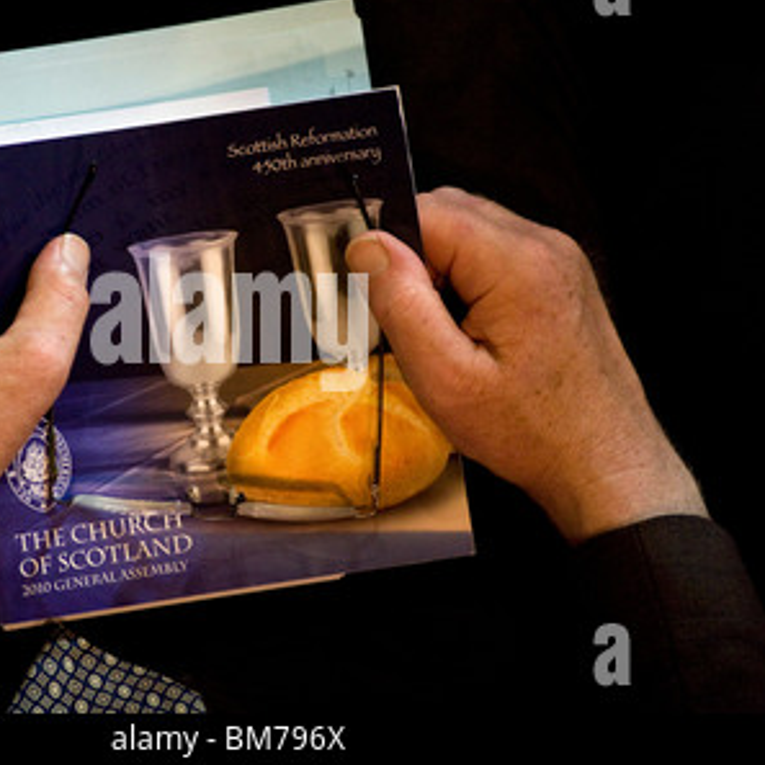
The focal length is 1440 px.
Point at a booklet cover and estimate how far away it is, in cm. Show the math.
Position in the image: (207, 359)
Endpoints: (176, 122), (238, 591)
Size in the image = √((238 − 176)² + (591 − 122)²) = 473 px
Actual size ≈ 20.5 cm
Depth = focal length × actual size ÷ size in the image = 1440 × 20.5 ÷ 473 = 62.4 cm
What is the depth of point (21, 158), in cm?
61.0
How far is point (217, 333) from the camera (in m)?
0.620
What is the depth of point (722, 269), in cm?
68.2
